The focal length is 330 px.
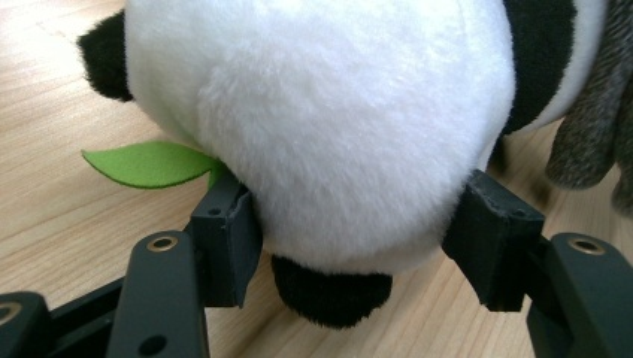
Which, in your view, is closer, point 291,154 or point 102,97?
point 291,154

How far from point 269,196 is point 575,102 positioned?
0.16 metres

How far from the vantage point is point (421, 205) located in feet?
0.26

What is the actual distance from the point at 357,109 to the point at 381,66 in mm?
11

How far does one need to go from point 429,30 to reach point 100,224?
0.436 feet

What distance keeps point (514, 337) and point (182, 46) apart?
0.562 feet

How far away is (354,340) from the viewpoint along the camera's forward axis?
126 mm

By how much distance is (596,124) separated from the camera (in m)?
0.16

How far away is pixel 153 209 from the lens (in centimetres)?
13.5

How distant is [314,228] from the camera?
3.13 inches

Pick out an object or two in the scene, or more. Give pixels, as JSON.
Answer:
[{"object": "little green felt leaf", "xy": [145, 161]}]

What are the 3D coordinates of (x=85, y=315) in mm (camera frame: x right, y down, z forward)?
(-44, 26, 61)

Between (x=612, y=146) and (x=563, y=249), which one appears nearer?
(x=563, y=249)

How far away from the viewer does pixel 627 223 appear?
0.21 meters

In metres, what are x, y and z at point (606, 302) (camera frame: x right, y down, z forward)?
(0.045, 0.019, 0.050)

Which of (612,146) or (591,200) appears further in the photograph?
(591,200)

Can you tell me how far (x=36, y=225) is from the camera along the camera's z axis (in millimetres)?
120

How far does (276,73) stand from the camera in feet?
0.24
